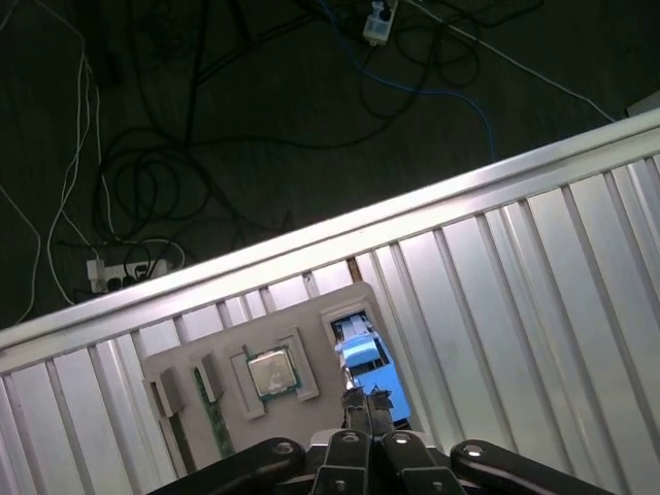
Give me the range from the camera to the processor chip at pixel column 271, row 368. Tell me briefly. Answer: Close to 32.8 centimetres.
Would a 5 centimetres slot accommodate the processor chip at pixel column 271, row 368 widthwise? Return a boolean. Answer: true
